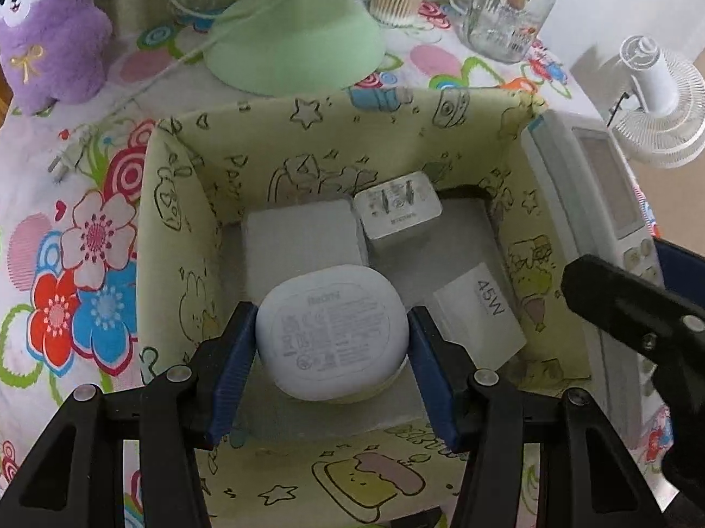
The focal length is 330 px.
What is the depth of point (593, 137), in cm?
8.7
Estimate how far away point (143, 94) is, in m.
0.25
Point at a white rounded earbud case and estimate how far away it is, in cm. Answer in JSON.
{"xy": [331, 336], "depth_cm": 10.2}
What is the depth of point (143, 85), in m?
0.25
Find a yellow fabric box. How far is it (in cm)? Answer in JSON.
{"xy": [380, 128], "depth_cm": 14.2}
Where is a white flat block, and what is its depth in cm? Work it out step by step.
Position in the image: (302, 238)
Opposite edges: (242, 259), (364, 241)
Size in the image = sqrt((364 - 242)**2 + (259 - 241)**2) = 123 px
Actual size ~ 5.8 cm
Depth = focal length * actual size / size in the image = 330 * 5.8 / 123 = 15.6 cm
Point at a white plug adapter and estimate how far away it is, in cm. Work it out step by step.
Position in the image: (399, 209)
Opposite edges: (361, 224), (436, 194)
Size in the image = sqrt((436 - 361)**2 + (224 - 194)**2) = 81 px
Actual size ~ 4.1 cm
Depth = focal length * actual size / size in the image = 330 * 4.1 / 81 = 16.7 cm
